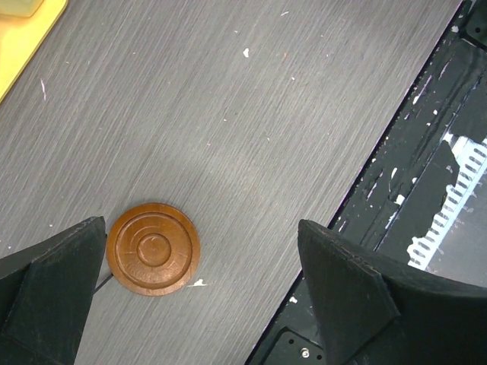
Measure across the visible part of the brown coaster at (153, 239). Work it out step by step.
True size ≈ 10.9 cm
Edges: (153, 203), (153, 295)
Size in the image = 295 − 203 = 92 px
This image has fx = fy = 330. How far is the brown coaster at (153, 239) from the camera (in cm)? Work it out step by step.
Depth = focal length × true size / size in the image = 330 × 10.9 / 92 = 39.1 cm
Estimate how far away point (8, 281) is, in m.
0.077
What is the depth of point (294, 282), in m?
0.404
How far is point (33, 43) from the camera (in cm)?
37.6
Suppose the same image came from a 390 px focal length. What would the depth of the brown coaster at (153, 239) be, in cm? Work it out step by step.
Depth = focal length × true size / size in the image = 390 × 10.9 / 92 = 46.2 cm
